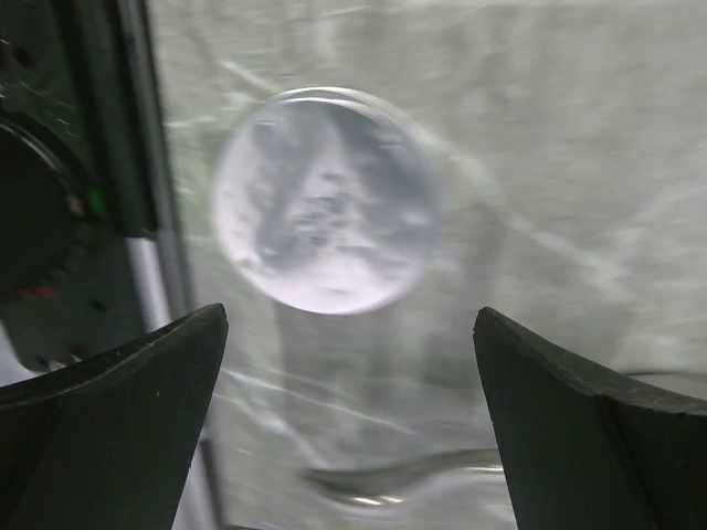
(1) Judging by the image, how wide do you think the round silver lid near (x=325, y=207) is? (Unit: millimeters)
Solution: 88 millimeters.
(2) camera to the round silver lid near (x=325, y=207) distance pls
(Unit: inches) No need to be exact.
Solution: 7 inches.
